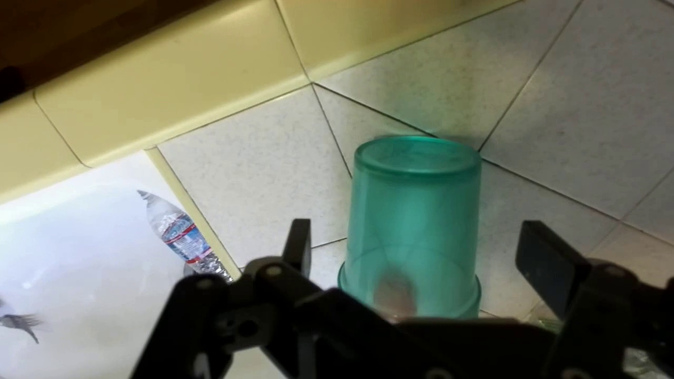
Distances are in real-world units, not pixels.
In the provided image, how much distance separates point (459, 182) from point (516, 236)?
0.300ft

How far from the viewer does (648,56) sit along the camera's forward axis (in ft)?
0.660

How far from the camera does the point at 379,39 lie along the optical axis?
20.3 centimetres

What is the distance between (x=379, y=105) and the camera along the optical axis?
0.735 ft

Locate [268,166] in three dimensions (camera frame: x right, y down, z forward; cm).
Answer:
(-4.6, -1.6, 24.8)

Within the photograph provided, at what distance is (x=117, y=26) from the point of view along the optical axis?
1.090m

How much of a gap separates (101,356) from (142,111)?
22.37 inches

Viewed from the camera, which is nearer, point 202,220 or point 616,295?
point 616,295

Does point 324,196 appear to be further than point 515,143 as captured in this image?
Yes

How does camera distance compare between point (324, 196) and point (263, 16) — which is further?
point (324, 196)

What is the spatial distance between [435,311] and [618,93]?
156 mm

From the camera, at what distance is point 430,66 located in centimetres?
21.1

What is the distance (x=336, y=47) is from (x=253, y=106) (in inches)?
2.37

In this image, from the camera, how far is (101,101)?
0.746ft

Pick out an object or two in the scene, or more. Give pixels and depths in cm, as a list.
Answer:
- counter (252, 179): 25.3 cm
- blue cup (414, 205): 19.8 cm
- sink (79, 247): 49.5 cm

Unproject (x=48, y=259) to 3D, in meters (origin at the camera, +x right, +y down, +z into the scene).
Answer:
(-0.383, 0.090, 0.509)

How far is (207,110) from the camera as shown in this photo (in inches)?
8.86

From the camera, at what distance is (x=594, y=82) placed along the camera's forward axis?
0.209 metres
